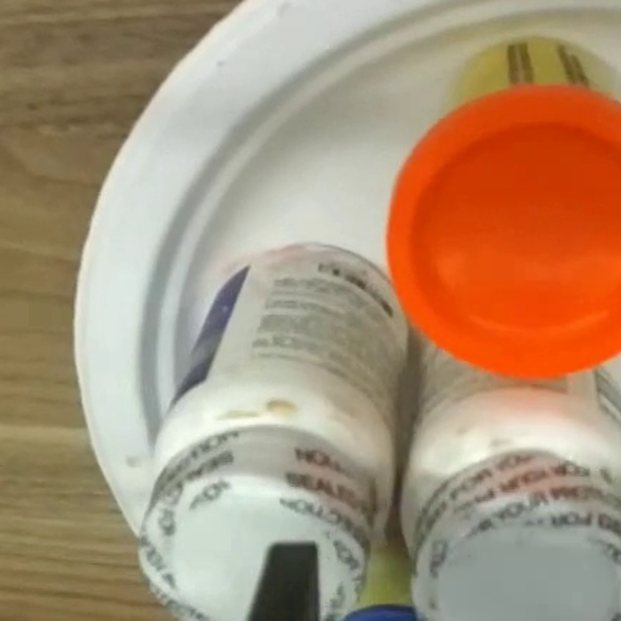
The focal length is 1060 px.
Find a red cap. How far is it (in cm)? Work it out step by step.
Pixel: (543, 226)
Opposite edges: (539, 85), (539, 376)
Size in the image = 376 - 85 = 291 px
Physical size ≈ 5.0 cm
Distance from the camera = focal length * physical size / size in the image = 1060 * 5.0 / 291 = 18.2 cm
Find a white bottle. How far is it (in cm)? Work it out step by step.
Pixel: (273, 442)
Opposite edges: (164, 424), (393, 462)
Size in the image = sqrt((393 - 164)^2 + (462 - 424)^2) = 232 px
Physical size ≈ 4.1 cm
Distance from the camera = focal length * physical size / size in the image = 1060 * 4.1 / 232 = 18.7 cm
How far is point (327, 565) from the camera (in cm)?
17.9
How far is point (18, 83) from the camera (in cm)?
22.5
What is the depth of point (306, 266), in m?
0.221
